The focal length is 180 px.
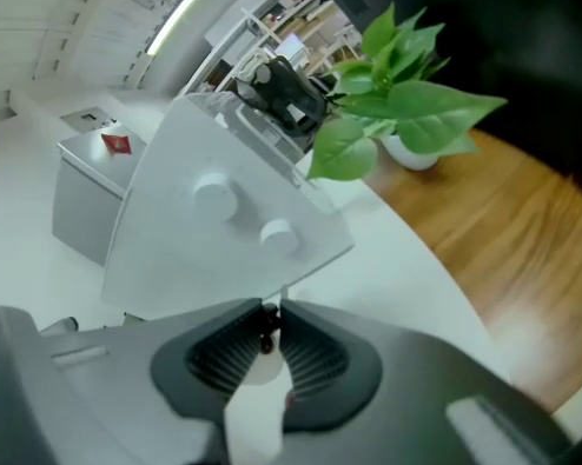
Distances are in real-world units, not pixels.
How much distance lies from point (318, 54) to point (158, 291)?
217.8 centimetres

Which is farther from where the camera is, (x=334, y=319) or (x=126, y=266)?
(x=126, y=266)

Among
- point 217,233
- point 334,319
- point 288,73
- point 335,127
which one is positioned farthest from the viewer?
point 288,73

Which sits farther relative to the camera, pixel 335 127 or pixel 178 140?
pixel 335 127

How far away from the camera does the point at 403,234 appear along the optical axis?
0.203m

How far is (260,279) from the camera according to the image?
24.9 centimetres

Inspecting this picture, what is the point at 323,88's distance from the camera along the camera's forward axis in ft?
4.185

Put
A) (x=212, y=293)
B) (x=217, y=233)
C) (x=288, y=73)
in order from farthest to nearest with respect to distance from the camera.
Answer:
(x=288, y=73), (x=212, y=293), (x=217, y=233)

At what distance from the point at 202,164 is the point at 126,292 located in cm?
29.6

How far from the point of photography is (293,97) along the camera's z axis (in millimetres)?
1222

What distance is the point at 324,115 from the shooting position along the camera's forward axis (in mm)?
1383

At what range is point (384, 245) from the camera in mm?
214

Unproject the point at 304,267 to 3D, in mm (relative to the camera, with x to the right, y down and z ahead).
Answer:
(19, 49, 244)

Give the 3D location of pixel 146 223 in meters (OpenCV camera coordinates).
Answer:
(-0.146, -0.007, 0.146)

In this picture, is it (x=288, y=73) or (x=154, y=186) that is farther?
(x=288, y=73)

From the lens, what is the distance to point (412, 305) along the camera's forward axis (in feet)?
0.529

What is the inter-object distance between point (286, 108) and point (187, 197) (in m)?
1.565

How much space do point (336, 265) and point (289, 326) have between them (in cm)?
16.4

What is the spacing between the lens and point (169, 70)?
1880 millimetres

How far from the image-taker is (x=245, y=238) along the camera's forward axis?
0.602 feet

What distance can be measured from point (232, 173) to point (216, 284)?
17.7 centimetres

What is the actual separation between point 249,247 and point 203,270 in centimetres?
7.7

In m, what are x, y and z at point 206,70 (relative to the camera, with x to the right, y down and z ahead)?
(-1.245, -2.513, 1.902)
